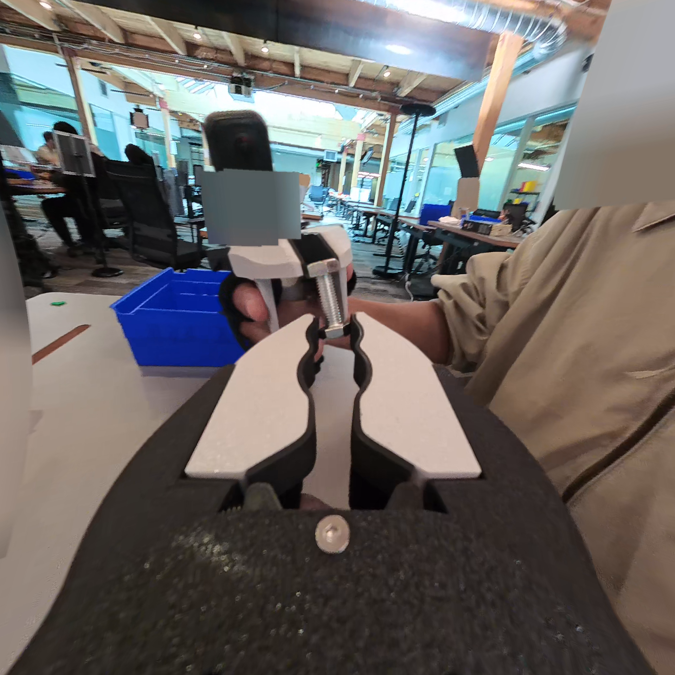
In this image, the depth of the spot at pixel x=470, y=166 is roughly 2.14 meters.
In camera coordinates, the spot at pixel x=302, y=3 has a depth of 2.94 meters.
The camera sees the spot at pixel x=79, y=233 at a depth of 3.12 meters.
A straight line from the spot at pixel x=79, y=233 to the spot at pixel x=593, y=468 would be 4.39 meters long.
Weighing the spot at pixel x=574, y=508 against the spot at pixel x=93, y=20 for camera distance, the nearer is the spot at pixel x=574, y=508.
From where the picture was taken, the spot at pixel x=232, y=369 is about 0.09 meters away.
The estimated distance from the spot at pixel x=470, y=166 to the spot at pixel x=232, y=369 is 2.64 meters.
